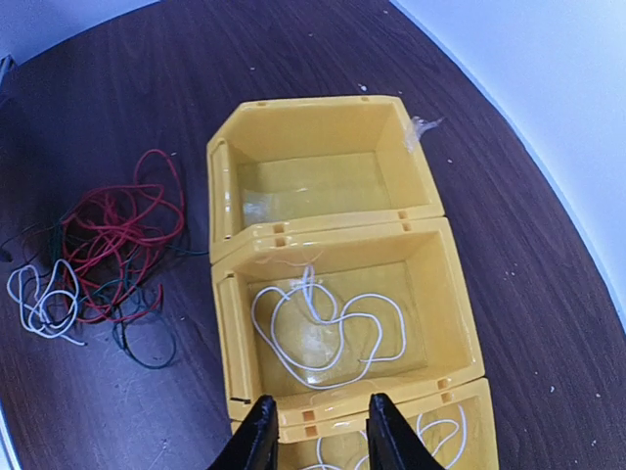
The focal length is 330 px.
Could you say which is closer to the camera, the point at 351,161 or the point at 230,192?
the point at 230,192

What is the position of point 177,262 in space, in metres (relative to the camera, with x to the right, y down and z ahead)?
(-0.127, 0.027, 0.283)

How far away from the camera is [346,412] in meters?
0.179

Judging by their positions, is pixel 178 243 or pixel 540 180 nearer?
pixel 178 243

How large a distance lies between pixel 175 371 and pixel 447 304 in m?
0.226

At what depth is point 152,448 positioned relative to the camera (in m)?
0.218

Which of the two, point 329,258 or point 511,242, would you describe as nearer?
point 329,258

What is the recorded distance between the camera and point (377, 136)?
1.037 feet

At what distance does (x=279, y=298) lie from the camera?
0.277 meters

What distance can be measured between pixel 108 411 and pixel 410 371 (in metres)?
0.268

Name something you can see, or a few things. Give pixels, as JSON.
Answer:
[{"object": "white cable", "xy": [328, 323]}]

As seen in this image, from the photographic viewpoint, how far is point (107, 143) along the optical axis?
32.3 cm

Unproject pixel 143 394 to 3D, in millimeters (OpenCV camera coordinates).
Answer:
(-150, 138, 235)

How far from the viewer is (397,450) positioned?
6.2 centimetres

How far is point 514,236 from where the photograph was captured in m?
0.326

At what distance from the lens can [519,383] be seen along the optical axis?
26.5 cm

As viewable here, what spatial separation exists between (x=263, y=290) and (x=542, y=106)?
1.361 ft

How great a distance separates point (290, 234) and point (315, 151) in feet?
0.446
